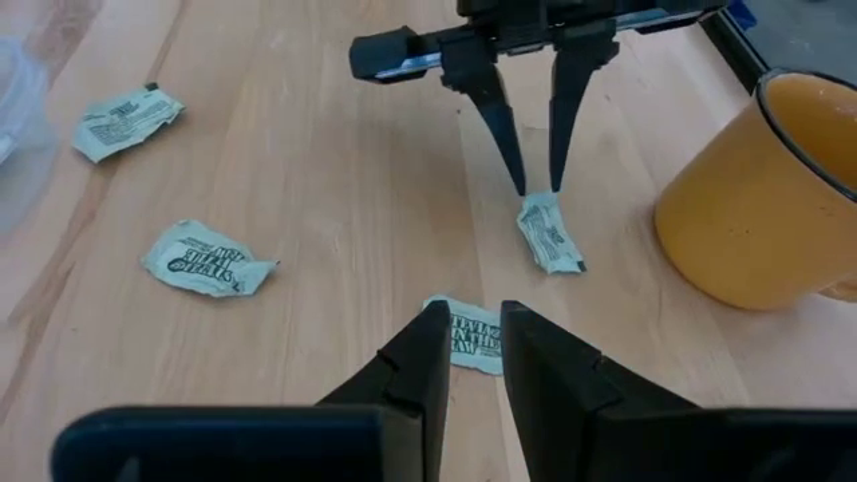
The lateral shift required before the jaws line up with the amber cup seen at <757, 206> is 14.7 cm right.
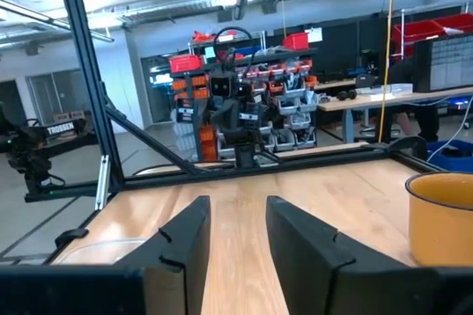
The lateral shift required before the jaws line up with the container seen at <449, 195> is 29.3 cm right.
